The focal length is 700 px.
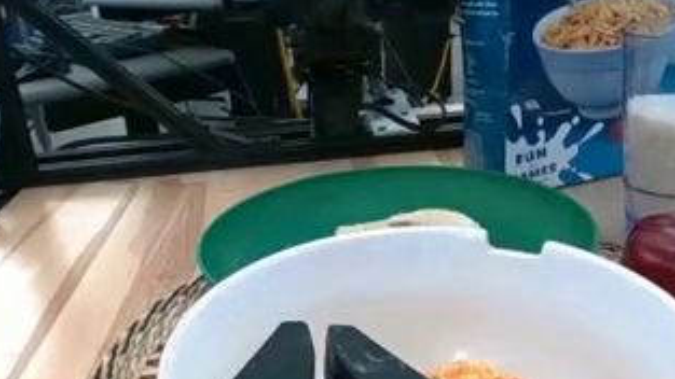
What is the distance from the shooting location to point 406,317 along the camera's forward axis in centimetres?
32.6

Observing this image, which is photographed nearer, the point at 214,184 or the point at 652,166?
the point at 652,166

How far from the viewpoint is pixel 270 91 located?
1166 millimetres

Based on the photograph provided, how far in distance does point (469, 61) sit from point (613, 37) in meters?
0.114

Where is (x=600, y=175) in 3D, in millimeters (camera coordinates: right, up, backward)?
(226, 11, -642)

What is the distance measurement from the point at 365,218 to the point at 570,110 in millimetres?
199

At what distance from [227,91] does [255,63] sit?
0.212ft

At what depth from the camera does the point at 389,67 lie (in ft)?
2.611

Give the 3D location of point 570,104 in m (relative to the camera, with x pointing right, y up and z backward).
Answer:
(0.190, 0.069, -0.612)

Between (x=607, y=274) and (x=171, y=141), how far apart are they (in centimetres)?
61.2

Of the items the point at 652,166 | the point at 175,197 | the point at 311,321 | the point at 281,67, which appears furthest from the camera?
the point at 281,67

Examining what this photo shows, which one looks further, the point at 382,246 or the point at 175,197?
the point at 175,197

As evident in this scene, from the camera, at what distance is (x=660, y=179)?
48.7cm

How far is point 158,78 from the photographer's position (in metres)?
1.056

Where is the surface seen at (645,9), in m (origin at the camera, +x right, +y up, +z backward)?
(0.246, 0.144, -0.609)

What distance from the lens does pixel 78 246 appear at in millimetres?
593

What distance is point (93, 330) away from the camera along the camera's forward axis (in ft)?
1.486

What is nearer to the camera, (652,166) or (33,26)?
(652,166)

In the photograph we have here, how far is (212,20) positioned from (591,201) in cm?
72.6

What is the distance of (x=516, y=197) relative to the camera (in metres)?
0.527

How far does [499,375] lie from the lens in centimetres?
29.9

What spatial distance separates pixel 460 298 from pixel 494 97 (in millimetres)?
312

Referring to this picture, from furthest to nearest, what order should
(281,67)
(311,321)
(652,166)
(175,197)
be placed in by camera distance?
(281,67)
(175,197)
(652,166)
(311,321)
